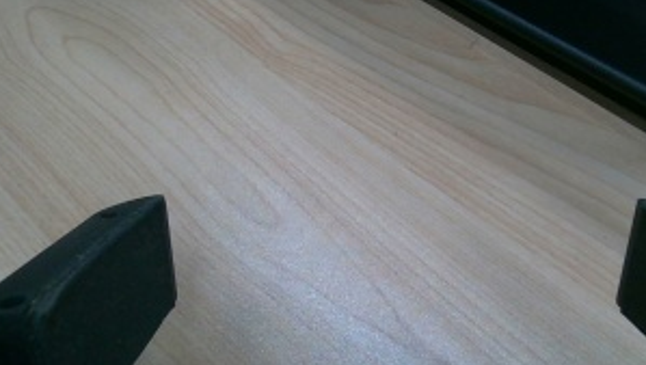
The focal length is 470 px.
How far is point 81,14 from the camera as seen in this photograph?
125 millimetres

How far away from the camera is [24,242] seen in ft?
0.28

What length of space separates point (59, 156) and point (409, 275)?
0.240 ft

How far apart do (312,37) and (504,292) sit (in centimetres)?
8.6

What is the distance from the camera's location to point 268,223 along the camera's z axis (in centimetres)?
9.4

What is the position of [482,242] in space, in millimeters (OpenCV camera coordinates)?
(34, 13, 99)

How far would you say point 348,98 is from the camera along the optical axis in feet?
0.40

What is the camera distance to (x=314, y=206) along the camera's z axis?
98 mm

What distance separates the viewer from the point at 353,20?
14.3 centimetres

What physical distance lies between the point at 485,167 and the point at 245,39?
72 mm

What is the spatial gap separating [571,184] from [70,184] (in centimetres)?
11.2

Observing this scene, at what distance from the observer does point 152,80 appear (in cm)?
11.4

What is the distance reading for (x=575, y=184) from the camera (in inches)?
4.48

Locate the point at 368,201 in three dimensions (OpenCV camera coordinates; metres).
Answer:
(0.010, 0.004, 0.101)

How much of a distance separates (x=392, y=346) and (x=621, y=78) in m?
0.11

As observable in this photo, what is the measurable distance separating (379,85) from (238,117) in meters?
0.04

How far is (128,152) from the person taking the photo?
100mm

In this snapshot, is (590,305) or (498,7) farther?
(498,7)

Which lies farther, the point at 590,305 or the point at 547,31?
the point at 547,31

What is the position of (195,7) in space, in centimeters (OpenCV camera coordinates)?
(-3.6, -4.9, 13.5)

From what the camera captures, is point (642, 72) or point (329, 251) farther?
point (642, 72)
